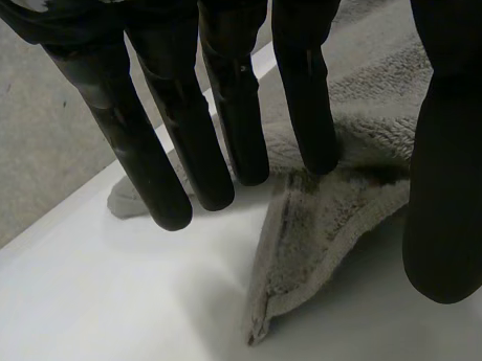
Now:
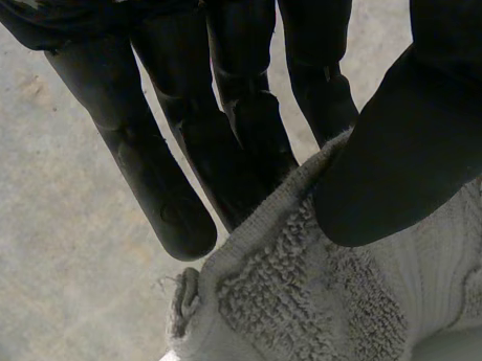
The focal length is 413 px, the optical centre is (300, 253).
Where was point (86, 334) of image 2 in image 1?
out of view
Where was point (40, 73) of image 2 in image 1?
out of view
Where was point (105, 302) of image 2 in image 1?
out of view
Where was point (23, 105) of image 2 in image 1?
out of view
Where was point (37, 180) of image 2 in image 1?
out of view
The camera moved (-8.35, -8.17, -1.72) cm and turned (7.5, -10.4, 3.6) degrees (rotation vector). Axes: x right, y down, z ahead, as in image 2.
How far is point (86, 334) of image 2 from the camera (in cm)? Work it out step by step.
Same point in image 1: out of view, so can't triangulate
Depth ≈ 63.4 cm
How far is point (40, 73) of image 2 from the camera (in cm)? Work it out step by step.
Same point in image 1: out of view, so can't triangulate
Depth ≈ 56.0 cm
